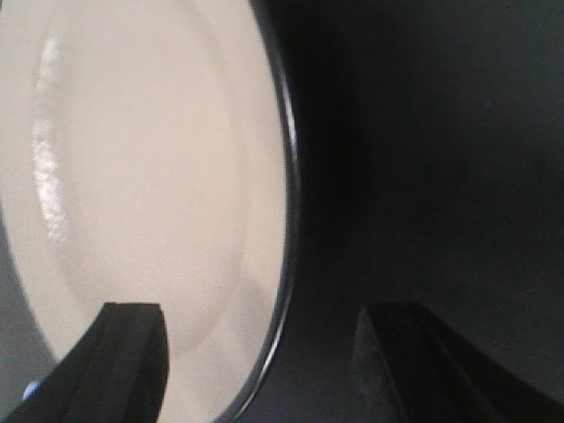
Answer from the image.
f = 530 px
Nearer to camera: the surface at (452, 249), or the surface at (181, 352)?
=> That's the surface at (452, 249).
Find the real distance, not the image one, between the surface at (347, 109) and the surface at (454, 422). A rough figure will do.
=> Around 11 centimeters, point to point.
how far away is the surface at (338, 283) from the surface at (181, 352)
A rough figure will do.
=> ~8 centimeters
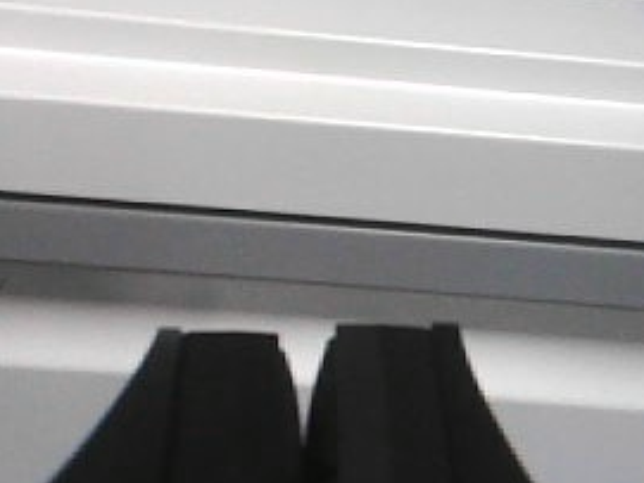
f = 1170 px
Nearer to camera: the surface at (55, 93), or the surface at (255, 3)?
=> That's the surface at (55, 93).
Find the real distance, not the image one, between the surface at (55, 93) and the surface at (595, 215). A rough figure will do.
=> Around 12 centimeters, point to point.
how far away is the surface at (255, 3) from the surface at (604, 310)
A rough figure will do.
=> ~11 centimeters
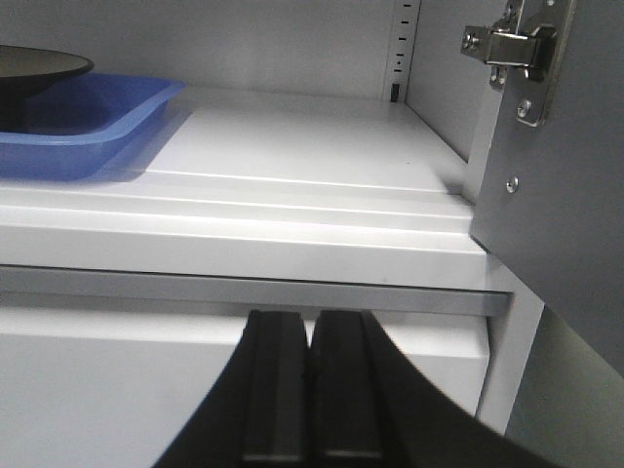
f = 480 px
Nearer to camera: the surface at (191, 282), or the surface at (546, 84)?
=> That's the surface at (546, 84).
Find the real distance, not the image one, between the surface at (525, 369) and the surface at (223, 286). A rough figure will do.
=> Around 18 centimeters, point to point.
how far away is the surface at (546, 84) from the surface at (264, 178)
A rough figure will do.
=> ~19 centimeters
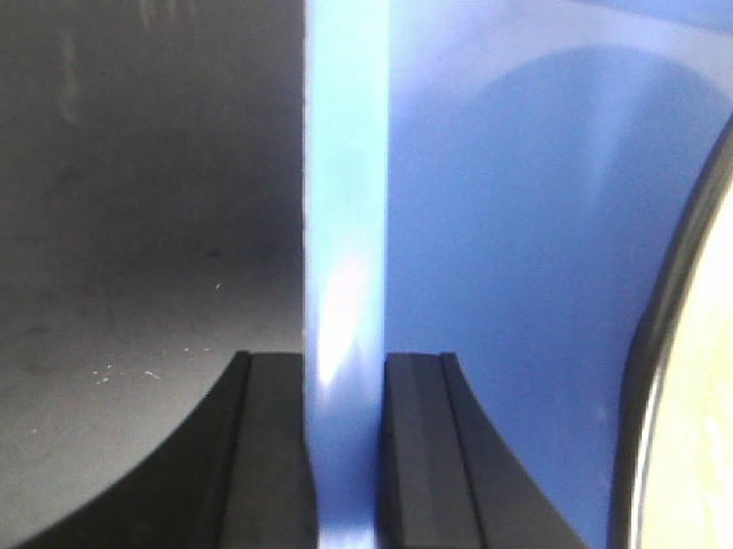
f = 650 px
Nearer to camera: the surface at (572, 409), or the surface at (225, 548)?
=> That's the surface at (225, 548).
Find the real distance, not the image one, between the surface at (408, 152) and the surface at (515, 448). A rough figure will do.
=> Around 9 centimeters, point to point.
how far away is the surface at (544, 529) from the surface at (572, 409)
A rough figure will do.
=> ~12 centimeters
